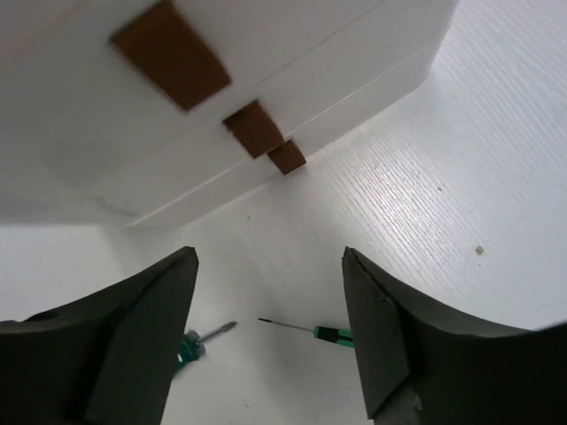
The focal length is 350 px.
Query: Along the approach axis only, how far from the fingertips to the knobs near (253, 128)? Use mm. Tell me briefly.
Result: Approx. 67 mm.
Query: L/R offset to the knobs near (253, 128) from the tips? Use mm. Tell me briefly.
Result: Around 10 mm left.
Query: How far do I shift left or right to line up with the thin screwdriver near (310, 330)? Use mm. Tell me briefly.
Result: Estimate: 28 mm right.
Query: How far is the thin screwdriver near (310, 330) in front of your fingers, counting only the gripper's forward direction? Use mm. Tell me briefly.
Result: Close to 28 mm.
